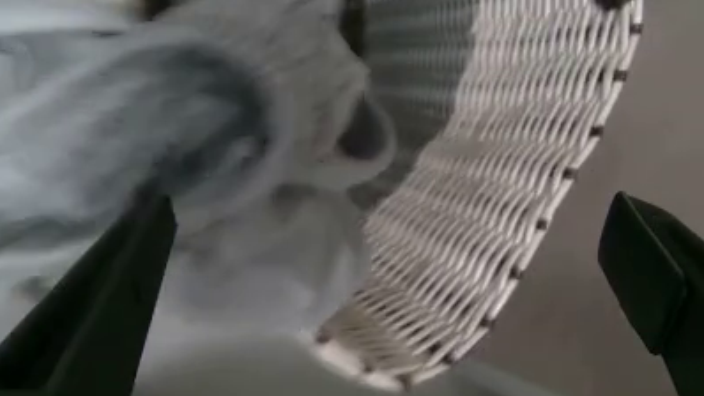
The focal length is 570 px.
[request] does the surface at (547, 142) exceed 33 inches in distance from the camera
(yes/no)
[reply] no
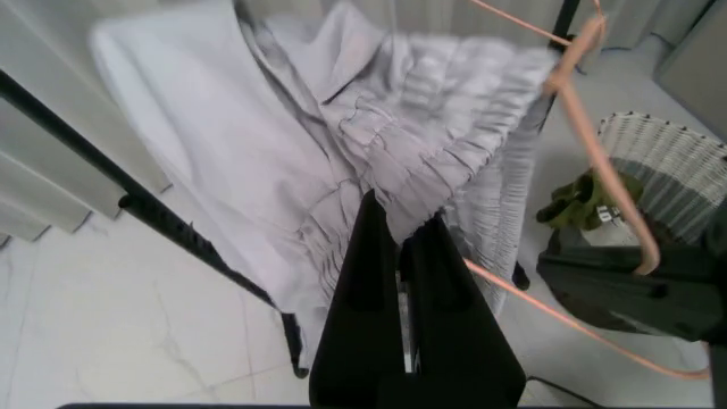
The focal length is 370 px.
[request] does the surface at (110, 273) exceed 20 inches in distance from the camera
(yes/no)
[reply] yes
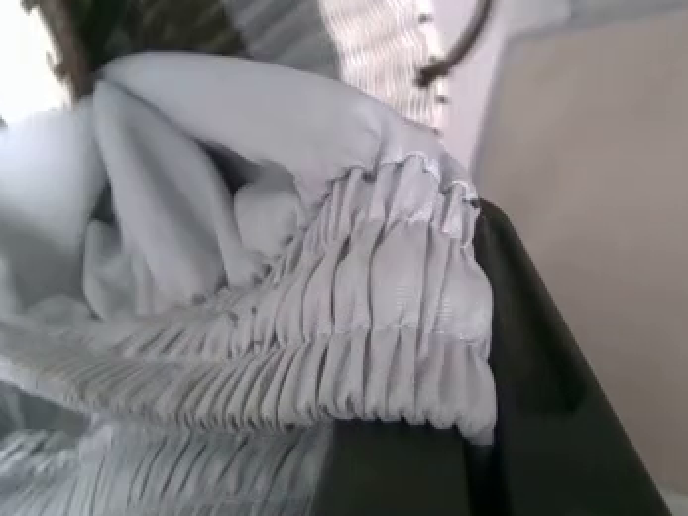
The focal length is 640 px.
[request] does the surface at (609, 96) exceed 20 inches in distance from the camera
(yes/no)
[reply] yes
